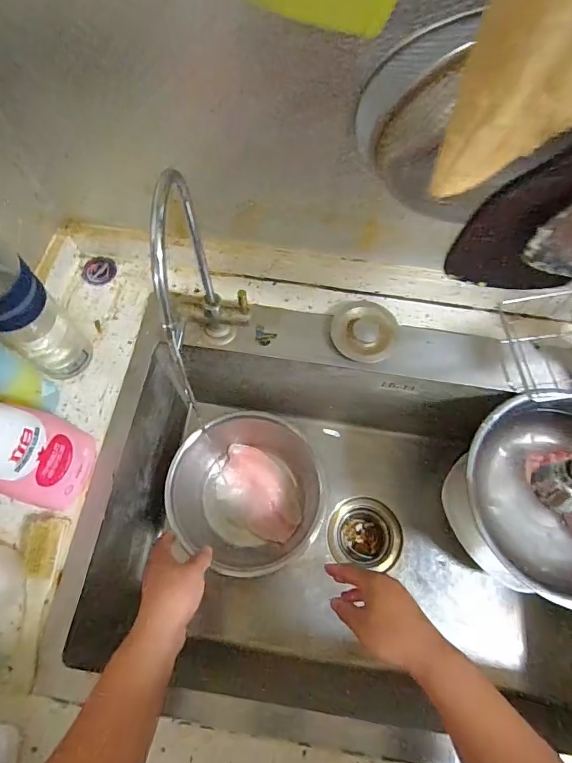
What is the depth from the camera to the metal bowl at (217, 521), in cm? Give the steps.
Edge pixels: (242, 412), (242, 578)
Physical size across the line of sight: about 23.4 cm
Size in pixels = 578 - 412 = 166 px
Focal length: about 440 px
Depth = focal length * physical size / size in pixels = 440 * 23.4 / 166 = 62.0 cm
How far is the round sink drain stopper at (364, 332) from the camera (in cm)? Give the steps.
Edge pixels: (329, 331), (398, 331)
Physical size across the line of sight: about 8.7 cm
Size in pixels = 398 - 329 = 69 px
Depth = focal length * physical size / size in pixels = 440 * 8.7 / 69 = 55.5 cm
